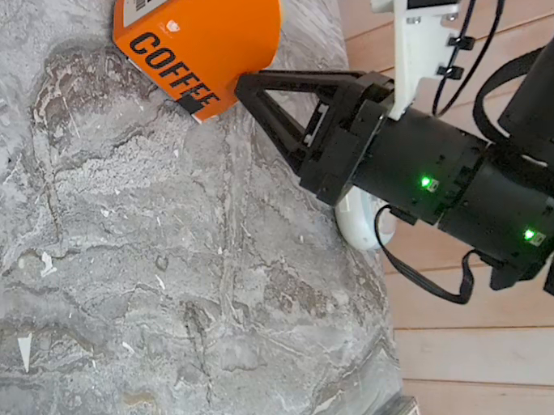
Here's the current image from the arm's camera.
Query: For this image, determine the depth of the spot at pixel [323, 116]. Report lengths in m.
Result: ~0.390 meters
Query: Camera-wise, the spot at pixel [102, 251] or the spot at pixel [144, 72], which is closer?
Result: the spot at pixel [102, 251]
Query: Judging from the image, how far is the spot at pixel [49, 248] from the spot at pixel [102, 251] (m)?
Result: ~0.045 meters
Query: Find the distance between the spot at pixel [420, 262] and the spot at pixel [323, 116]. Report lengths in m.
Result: ~0.458 meters
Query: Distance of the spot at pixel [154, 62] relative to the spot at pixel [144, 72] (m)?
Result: ~0.019 meters
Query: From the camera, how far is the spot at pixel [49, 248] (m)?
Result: ~0.307 meters
